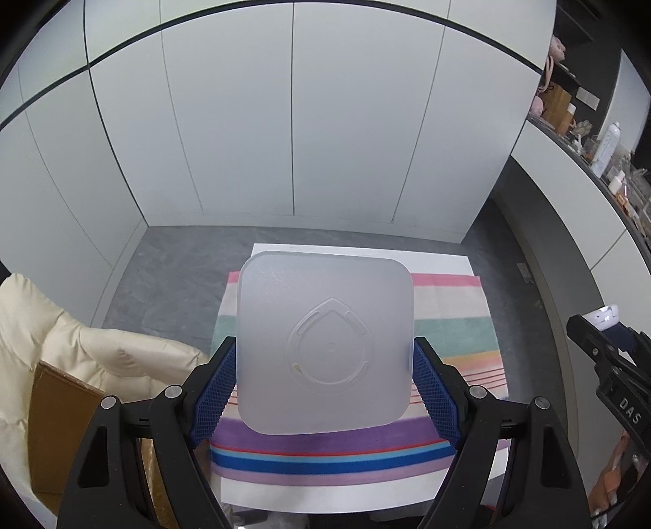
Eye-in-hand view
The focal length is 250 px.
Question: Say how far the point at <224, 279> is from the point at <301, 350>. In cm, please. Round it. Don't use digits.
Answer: One hundred three centimetres.

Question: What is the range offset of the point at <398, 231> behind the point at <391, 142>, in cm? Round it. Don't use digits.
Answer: Thirty-nine centimetres.

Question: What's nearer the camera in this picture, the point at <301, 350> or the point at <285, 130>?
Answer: The point at <301, 350>.

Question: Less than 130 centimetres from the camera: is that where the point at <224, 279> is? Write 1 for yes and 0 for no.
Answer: 1

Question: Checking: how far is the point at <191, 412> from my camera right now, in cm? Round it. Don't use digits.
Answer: Six centimetres.

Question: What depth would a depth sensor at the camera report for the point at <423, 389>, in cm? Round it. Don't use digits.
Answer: Nine centimetres.

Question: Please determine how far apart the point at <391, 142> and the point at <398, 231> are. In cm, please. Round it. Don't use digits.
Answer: Forty-nine centimetres.

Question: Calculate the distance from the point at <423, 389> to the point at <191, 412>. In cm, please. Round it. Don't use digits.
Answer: Nine centimetres.

